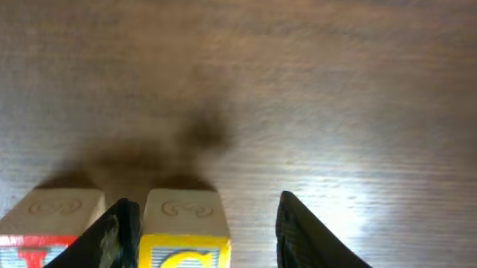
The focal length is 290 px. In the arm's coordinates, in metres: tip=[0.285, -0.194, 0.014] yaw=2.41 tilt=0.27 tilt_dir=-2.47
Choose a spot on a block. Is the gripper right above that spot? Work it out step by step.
Block: pixel (186, 239)
Where the gripper would land: (194, 213)
Gap right in the picture ≈ -0.003 m
Gap up in the picture ≈ -0.003 m
Picture right, in the arm's axes = (cos(yaw), sin(yaw)) = (cos(2.41), sin(2.41)) = (-0.744, 0.668)
Picture up, in the arm's axes = (-sin(yaw), cos(yaw)) = (-0.668, -0.744)
Move = gap right * picture right + gap up * picture up = -0.003 * (-0.744, 0.668) + (-0.003) * (-0.668, -0.744) = (0.004, 0.000) m
Target = tip + move = (0.285, -0.194) + (0.004, 0.000) = (0.289, -0.194) m
Distance to move = sqrt(0.004^2 + 0.000^2) = 0.004 m
Lined up (within 0.02 m)? 0.004 < 0.02, so yes
